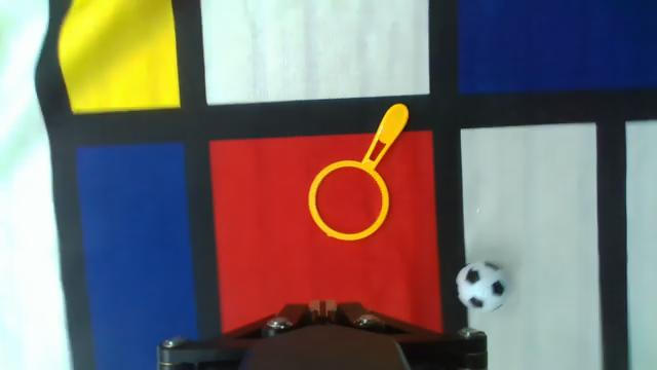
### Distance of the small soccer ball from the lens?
33.7 centimeters

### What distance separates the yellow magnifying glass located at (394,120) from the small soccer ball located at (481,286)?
13.7 centimeters

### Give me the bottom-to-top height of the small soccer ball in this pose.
1.9 centimeters

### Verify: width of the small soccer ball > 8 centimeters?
No

